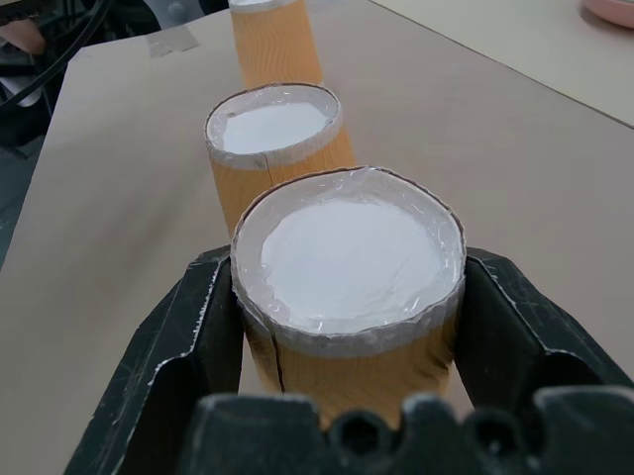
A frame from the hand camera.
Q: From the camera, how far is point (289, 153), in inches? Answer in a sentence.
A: It's 5.2 inches away.
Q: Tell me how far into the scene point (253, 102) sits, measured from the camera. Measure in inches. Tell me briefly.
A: Close to 6.1 inches.
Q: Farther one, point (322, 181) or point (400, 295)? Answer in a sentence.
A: Point (322, 181) is further.
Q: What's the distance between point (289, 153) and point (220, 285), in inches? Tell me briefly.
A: About 2.6 inches, straight-line.
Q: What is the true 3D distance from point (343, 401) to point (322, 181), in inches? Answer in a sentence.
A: It's about 2.1 inches.
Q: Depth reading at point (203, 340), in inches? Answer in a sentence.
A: Its depth is about 2.5 inches.
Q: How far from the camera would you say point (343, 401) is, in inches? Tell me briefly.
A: Depth: 3.0 inches.
